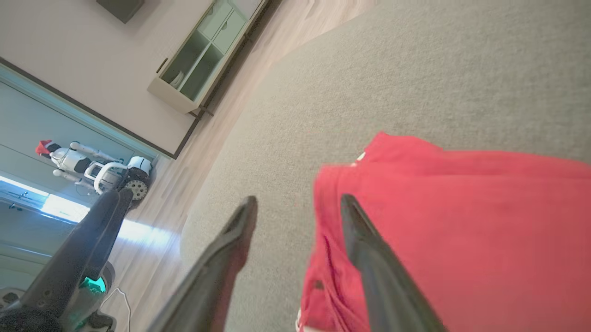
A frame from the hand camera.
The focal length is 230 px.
Please tell me the depth of point (141, 128) as seen from the camera. roughly 2006 millimeters
Please tell me the depth of the cabinet near (203, 59) as seen from the camera. roughly 1981 millimeters
Please tell me the depth of point (400, 44) as seen from the camera. roughly 221 millimeters
Please tell me the depth of point (58, 285) as seen from the camera. roughly 133 millimeters
Please tell me the depth of point (298, 243) as seen from the camera. roughly 205 millimeters
Please tell me the depth of point (442, 150) as seen from the camera. roughly 135 millimeters
Let me know the depth of point (87, 192). roughly 2425 millimeters
Distance from camera to point (104, 161): does it exceed 1000 millimeters? Answer yes or no. yes
